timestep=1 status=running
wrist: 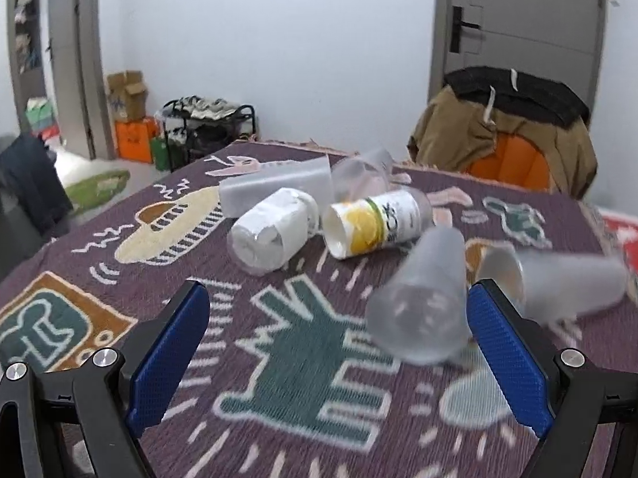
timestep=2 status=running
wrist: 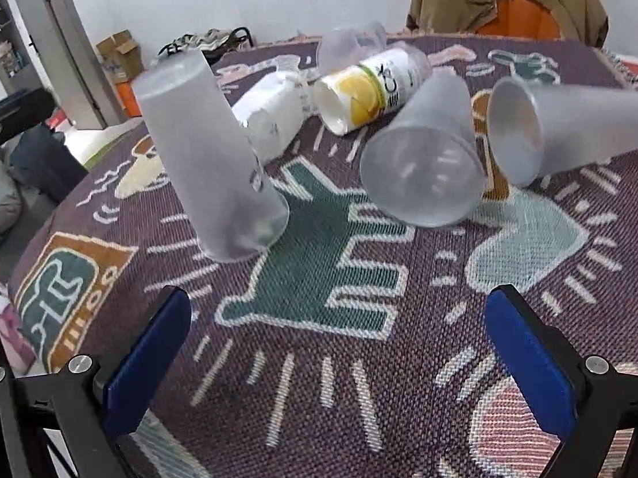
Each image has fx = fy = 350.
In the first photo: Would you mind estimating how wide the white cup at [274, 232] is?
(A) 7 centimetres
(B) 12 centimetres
(A)
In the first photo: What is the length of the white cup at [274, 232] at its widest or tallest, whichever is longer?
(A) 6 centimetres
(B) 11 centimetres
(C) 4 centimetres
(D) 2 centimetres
(B)
